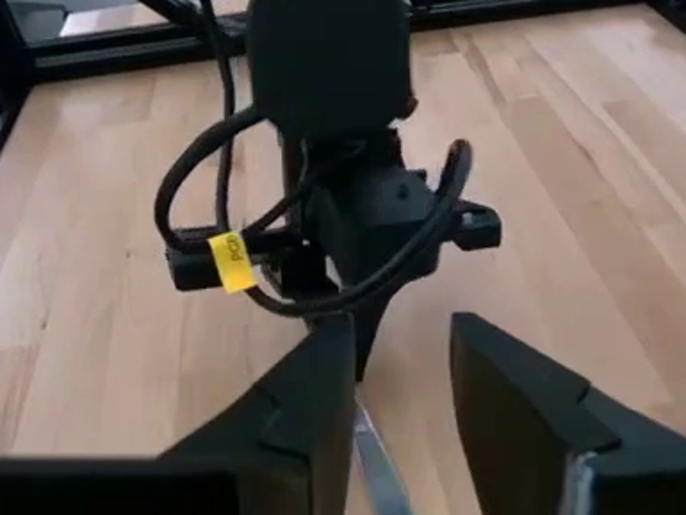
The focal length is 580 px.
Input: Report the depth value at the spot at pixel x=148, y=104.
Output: 59.4 centimetres
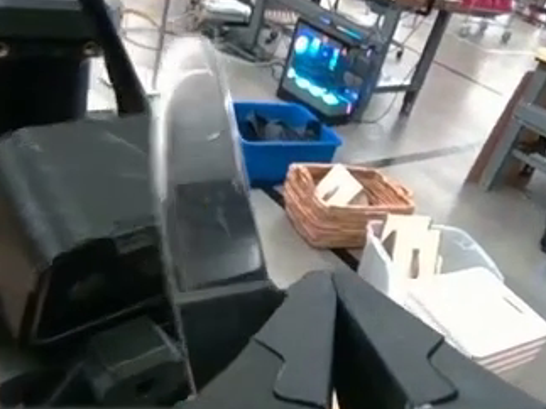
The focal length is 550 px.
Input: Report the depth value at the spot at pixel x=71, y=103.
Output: 18.0 centimetres
